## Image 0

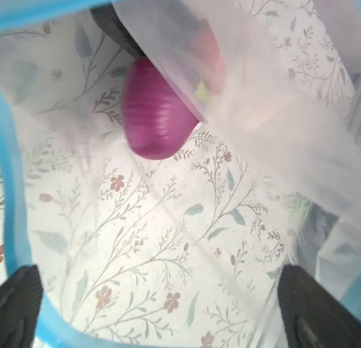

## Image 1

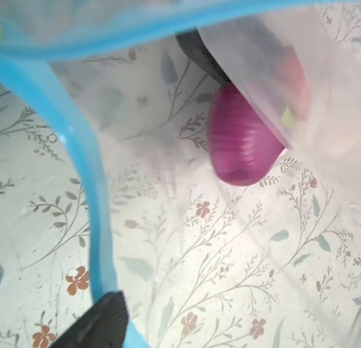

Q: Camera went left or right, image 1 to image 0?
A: Right
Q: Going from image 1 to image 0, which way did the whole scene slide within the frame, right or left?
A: Left
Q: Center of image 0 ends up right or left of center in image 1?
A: Right
